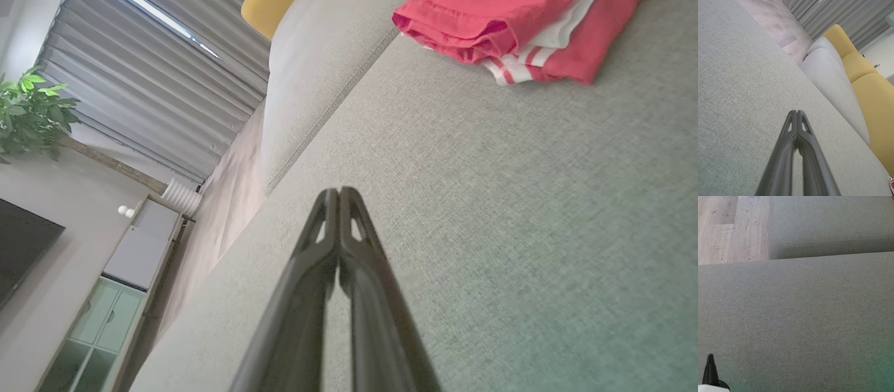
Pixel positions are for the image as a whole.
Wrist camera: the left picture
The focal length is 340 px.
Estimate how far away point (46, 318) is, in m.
2.082
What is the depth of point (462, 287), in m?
0.162
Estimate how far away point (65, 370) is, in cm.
172.4
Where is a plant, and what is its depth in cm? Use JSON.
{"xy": [24, 113], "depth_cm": 268.6}
